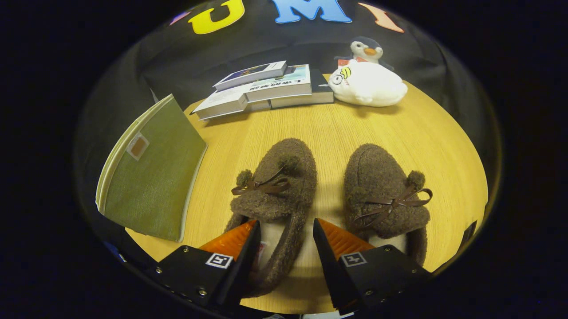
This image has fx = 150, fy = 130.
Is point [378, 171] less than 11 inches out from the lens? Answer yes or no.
yes
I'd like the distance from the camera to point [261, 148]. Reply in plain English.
It's about 10.7 inches away.
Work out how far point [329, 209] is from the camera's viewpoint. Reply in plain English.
Maybe 7.2 inches.
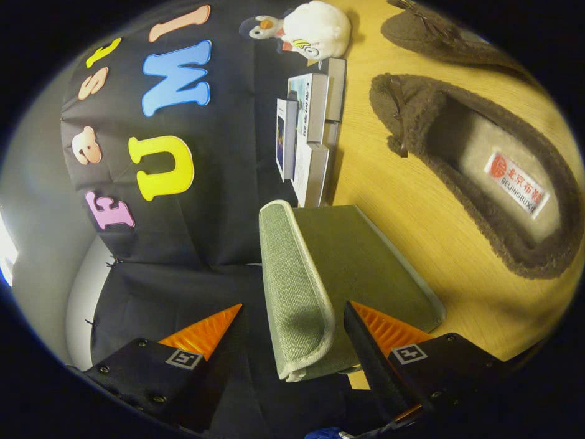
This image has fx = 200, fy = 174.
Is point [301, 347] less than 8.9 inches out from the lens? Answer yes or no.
yes
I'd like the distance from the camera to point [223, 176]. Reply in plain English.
It's about 31.8 inches away.
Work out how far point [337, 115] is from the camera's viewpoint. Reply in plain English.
Maybe 13.3 inches.
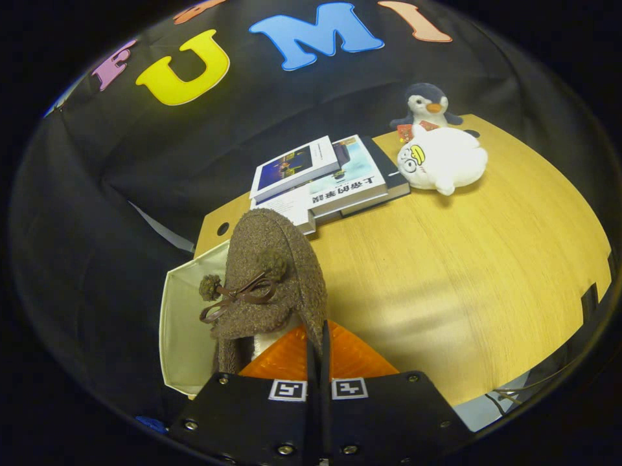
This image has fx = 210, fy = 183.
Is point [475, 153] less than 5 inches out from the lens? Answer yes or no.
no
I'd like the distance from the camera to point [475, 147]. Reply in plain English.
It's about 11.7 inches away.
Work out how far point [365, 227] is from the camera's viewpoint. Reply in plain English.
Maybe 16.3 inches.
